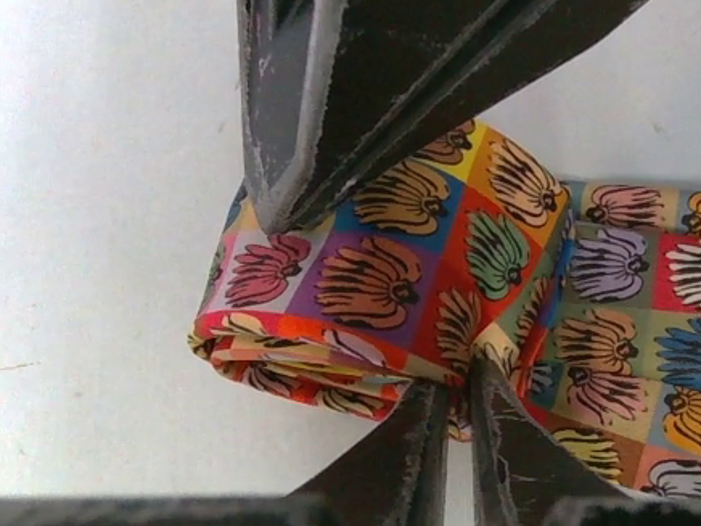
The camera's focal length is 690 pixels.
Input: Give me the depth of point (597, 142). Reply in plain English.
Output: Roughly 169 mm.
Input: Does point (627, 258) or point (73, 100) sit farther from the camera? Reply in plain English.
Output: Point (73, 100) is farther.
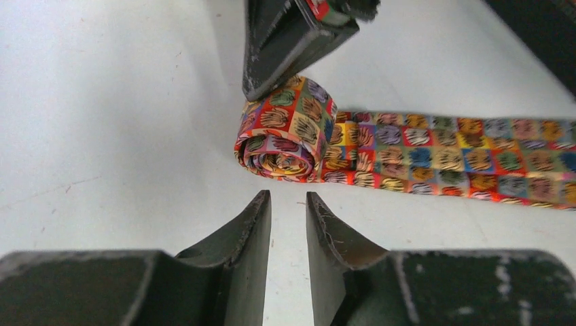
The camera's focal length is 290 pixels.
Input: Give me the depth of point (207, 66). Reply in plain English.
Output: Roughly 276 mm.
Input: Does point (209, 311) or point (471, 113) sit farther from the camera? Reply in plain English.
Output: Point (471, 113) is farther.
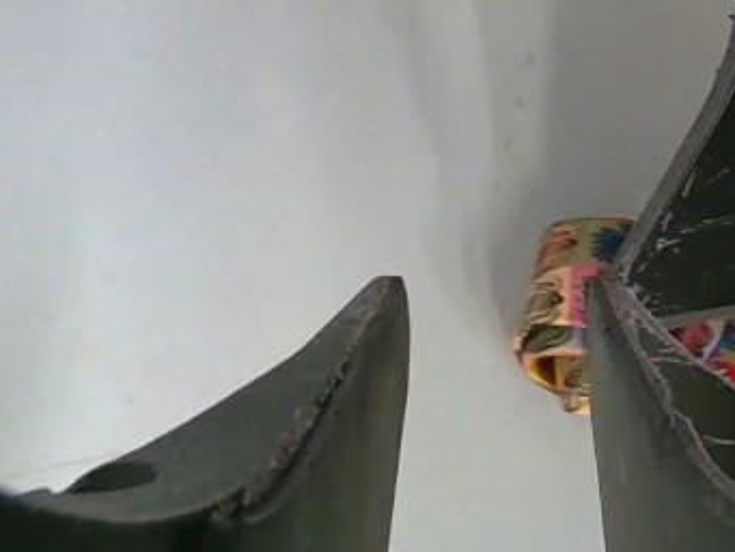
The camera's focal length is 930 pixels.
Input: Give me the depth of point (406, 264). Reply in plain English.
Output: Roughly 272 mm.
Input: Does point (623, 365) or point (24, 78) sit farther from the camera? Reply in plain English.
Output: Point (24, 78) is farther.
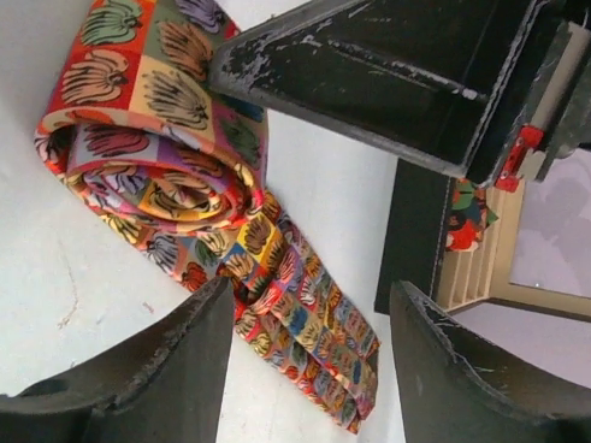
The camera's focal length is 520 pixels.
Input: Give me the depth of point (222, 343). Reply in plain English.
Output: Roughly 132 mm.
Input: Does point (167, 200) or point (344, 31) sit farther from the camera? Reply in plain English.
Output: Point (167, 200) is farther.
